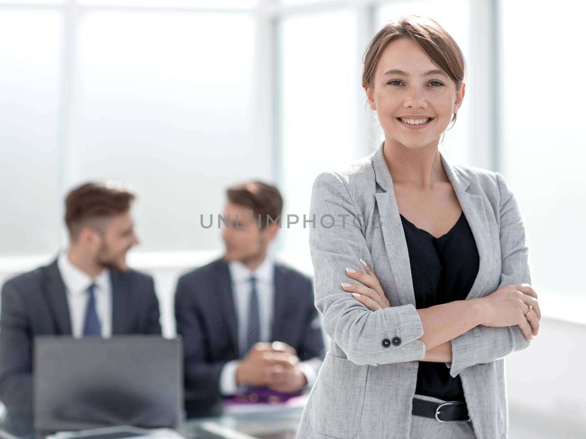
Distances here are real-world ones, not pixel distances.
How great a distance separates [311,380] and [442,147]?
2.47 m

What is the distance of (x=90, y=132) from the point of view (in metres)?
12.7

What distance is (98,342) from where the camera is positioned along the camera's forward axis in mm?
4214

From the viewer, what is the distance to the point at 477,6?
5.81 metres

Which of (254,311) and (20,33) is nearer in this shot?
(254,311)

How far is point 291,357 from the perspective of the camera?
5.30 metres

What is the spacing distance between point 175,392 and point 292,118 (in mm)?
3541

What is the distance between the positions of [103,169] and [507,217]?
1015 cm

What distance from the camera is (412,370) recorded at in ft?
8.50

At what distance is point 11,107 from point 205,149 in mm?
6843

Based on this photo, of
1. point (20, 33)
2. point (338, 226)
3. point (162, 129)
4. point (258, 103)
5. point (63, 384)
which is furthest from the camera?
point (20, 33)

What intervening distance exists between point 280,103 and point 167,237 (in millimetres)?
4331

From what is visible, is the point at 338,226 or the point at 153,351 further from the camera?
the point at 153,351

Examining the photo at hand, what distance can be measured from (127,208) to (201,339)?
0.63m

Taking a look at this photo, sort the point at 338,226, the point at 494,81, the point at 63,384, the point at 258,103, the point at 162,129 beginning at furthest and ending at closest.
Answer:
the point at 258,103 > the point at 494,81 > the point at 162,129 > the point at 63,384 > the point at 338,226

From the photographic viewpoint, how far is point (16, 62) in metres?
13.0

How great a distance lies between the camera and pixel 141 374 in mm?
4222

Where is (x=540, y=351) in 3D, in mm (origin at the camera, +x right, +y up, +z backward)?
(1254, -670, -7214)

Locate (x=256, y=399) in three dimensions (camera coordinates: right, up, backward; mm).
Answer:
(-127, -636, -5015)

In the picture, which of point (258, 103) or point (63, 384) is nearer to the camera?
point (63, 384)

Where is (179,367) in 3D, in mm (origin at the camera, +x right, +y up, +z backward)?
(-339, -443, -4249)

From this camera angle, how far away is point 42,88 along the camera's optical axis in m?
12.9

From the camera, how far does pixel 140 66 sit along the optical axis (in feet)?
22.7
